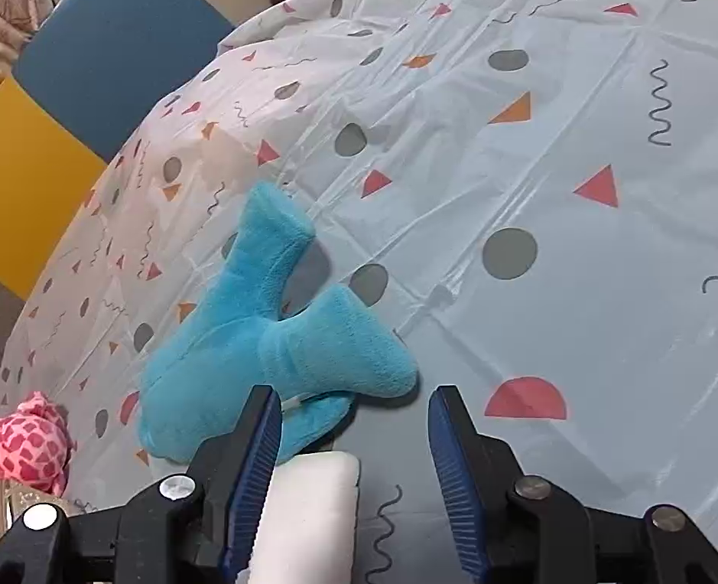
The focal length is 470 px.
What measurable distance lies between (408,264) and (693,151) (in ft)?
0.575

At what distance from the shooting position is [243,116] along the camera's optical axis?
1.475 ft

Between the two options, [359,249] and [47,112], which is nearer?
[359,249]

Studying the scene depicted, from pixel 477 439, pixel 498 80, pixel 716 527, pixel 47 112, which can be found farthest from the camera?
pixel 47 112

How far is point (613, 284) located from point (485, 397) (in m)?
0.079

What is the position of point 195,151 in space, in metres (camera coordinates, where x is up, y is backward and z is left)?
(0.151, -0.473, 0.178)

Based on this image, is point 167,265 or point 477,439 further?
point 167,265

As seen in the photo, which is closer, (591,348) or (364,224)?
(591,348)

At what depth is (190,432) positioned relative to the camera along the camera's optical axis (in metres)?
0.275

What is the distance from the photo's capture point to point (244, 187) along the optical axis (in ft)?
1.407

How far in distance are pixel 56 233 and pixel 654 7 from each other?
102.5 centimetres

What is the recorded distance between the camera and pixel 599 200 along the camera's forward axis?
215mm

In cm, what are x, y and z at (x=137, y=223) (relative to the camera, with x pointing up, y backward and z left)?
(8.3, -52.8, 27.2)

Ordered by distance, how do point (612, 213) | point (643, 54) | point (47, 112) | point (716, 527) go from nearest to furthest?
point (716, 527), point (612, 213), point (643, 54), point (47, 112)

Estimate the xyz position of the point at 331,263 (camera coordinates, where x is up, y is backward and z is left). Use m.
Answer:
(0.019, -0.319, 0.019)

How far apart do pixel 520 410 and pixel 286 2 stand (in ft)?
2.191

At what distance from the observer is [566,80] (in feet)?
0.863

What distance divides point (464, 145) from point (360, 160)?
0.291 feet

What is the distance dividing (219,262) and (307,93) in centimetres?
18.5

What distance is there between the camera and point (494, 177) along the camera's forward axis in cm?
26.6

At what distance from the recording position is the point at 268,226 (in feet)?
0.897

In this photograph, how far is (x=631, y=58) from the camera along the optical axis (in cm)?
23.6

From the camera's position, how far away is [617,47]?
0.246 m
